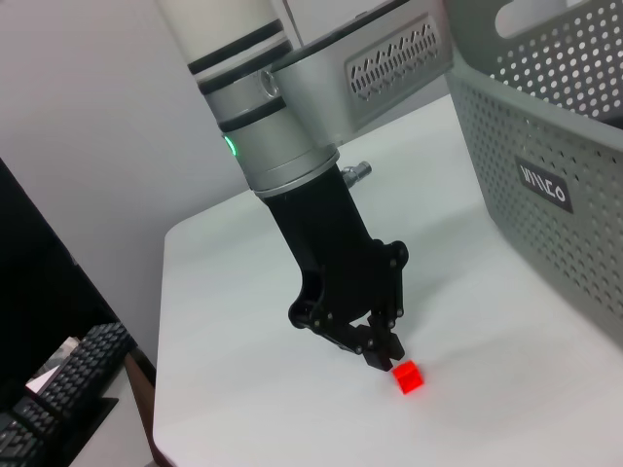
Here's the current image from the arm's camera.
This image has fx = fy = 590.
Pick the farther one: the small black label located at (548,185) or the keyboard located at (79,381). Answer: The keyboard.
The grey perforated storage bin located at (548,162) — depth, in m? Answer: 0.323 m.
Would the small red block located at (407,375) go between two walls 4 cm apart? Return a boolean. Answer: True
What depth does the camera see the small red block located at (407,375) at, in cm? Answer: 39.7 cm.
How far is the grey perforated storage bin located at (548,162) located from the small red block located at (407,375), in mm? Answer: 166 mm.
